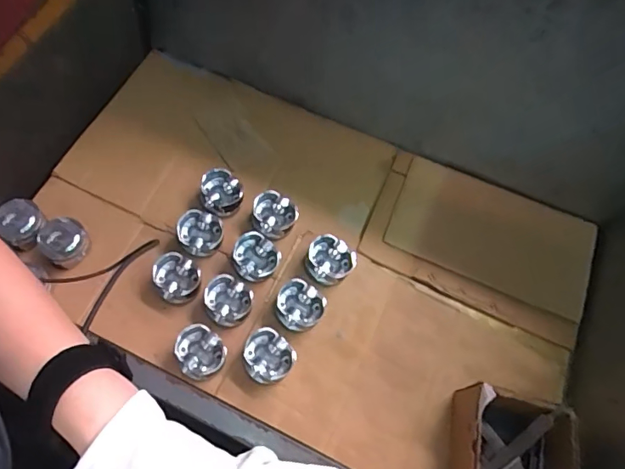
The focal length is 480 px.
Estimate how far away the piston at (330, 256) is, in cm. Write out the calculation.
Endpoints: (345, 242), (310, 277)
Real size ≈ 9.4 cm
Apparent size = sqrt((345 - 310)^2 + (277 - 242)^2) = 49 px
Distance from the camera = focal length * real size / apparent size = 480 * 9.4 / 49 = 92.1 cm
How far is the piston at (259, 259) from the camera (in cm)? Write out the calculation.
Endpoints: (235, 243), (274, 271)
Real size ≈ 9.2 cm
Apparent size = sqrt((274 - 235)^2 + (271 - 243)^2) = 48 px
Distance from the camera = focal length * real size / apparent size = 480 * 9.2 / 48 = 92.0 cm
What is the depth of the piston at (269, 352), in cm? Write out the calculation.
Endpoints: (247, 338), (286, 376)
Real size ≈ 9.3 cm
Apparent size = sqrt((286 - 247)^2 + (376 - 338)^2) = 54 px
Distance from the camera = focal length * real size / apparent size = 480 * 9.3 / 54 = 82.7 cm
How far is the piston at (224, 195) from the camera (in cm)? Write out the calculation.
Endpoints: (221, 167), (221, 217)
Real size ≈ 9.9 cm
Apparent size = 217 - 167 = 50 px
Distance from the camera = focal length * real size / apparent size = 480 * 9.9 / 50 = 95.0 cm
